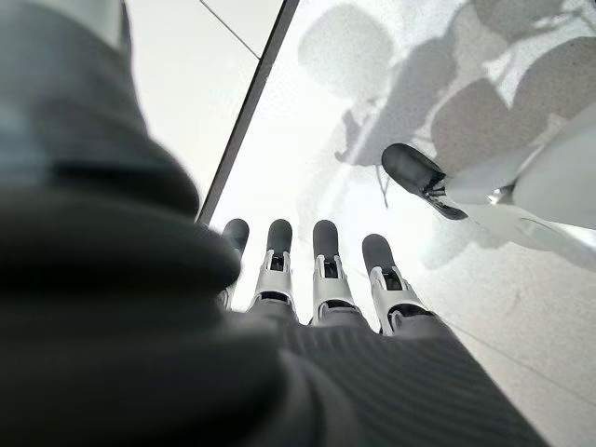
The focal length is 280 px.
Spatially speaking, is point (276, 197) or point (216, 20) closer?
point (216, 20)

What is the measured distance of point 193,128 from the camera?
458 millimetres

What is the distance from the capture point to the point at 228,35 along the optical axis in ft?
1.42

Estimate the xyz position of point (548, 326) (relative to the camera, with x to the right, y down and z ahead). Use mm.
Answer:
(501, 182, 498)

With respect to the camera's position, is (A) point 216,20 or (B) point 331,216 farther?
(B) point 331,216

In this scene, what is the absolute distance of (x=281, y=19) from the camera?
0.53 metres

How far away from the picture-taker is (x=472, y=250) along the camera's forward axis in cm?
51.2

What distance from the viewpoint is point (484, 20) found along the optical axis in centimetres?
45.1

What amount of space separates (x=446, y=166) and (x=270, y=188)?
13.33 inches

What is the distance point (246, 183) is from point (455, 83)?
43.2 cm

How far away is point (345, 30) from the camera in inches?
20.63

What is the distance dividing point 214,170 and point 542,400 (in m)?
0.78

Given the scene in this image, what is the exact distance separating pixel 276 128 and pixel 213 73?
0.596 ft

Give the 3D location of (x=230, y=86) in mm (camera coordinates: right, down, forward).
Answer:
(-76, -246, 488)

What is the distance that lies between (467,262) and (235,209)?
479 mm

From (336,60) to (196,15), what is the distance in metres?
0.28

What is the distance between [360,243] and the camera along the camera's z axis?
0.57 m

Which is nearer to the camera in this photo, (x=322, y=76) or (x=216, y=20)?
(x=216, y=20)

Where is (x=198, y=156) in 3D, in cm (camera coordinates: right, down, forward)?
(-13.4, -12.5, 49.9)

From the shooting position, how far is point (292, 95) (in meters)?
0.57

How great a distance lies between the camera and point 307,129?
57.1cm
